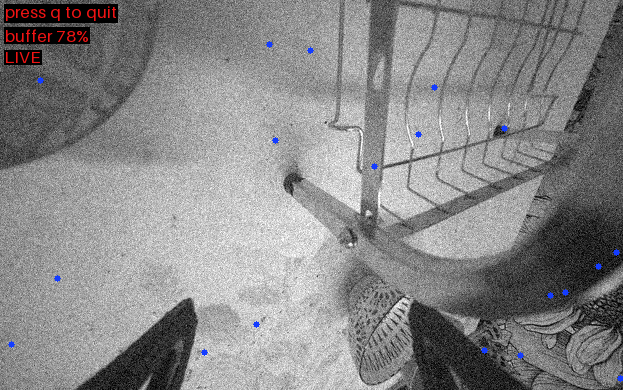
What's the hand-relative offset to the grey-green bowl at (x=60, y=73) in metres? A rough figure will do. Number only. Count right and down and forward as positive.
(-0.10, -0.09, 0.04)
